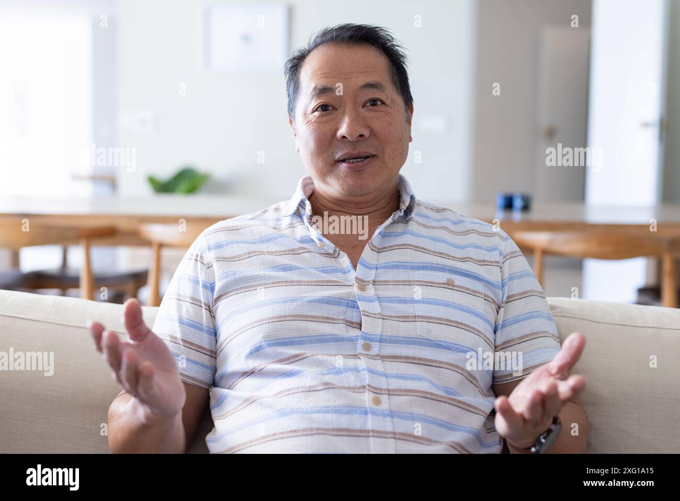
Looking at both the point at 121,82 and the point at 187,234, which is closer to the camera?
the point at 187,234

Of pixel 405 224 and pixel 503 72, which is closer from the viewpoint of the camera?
pixel 405 224

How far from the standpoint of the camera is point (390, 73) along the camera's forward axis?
131 cm

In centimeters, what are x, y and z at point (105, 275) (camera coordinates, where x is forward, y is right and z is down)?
(281, -95, 10)

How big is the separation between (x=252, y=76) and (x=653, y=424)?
4.36 metres

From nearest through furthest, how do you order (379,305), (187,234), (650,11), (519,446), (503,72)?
(519,446), (379,305), (187,234), (650,11), (503,72)

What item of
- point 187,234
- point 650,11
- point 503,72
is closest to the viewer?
point 187,234

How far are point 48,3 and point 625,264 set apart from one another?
5.82 meters

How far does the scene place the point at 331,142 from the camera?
49.7 inches

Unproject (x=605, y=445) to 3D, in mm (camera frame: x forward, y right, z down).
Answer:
(1158, 443, 325)

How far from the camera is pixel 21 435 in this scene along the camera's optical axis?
1156 millimetres

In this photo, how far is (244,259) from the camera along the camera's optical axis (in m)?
1.19

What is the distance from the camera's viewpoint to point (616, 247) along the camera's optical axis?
211 cm

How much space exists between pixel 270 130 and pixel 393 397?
13.9 ft

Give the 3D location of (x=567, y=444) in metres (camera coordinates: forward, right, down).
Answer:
(1.03, 0.34, 0.29)

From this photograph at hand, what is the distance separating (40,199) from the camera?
3.00 m

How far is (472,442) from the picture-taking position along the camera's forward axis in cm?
106

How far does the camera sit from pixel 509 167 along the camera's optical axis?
5105 millimetres

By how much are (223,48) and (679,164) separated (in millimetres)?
3233

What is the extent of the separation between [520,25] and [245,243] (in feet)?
14.2

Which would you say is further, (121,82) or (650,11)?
(121,82)

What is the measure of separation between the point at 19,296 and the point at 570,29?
15.3 feet

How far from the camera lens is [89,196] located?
11.2 ft
